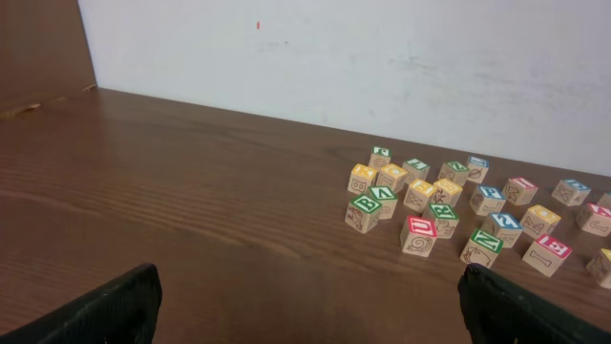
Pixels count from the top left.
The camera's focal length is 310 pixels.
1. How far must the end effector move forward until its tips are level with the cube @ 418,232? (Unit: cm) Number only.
19.9
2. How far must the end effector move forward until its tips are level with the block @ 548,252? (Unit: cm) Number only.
19.1
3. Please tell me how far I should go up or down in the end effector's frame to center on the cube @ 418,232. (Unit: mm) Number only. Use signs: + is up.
-131
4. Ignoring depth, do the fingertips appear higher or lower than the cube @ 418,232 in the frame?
lower
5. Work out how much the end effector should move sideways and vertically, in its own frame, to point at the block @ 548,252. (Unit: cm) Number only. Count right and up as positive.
26.1, -15.2
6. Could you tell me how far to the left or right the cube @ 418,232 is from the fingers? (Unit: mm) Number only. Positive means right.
119
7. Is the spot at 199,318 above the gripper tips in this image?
no
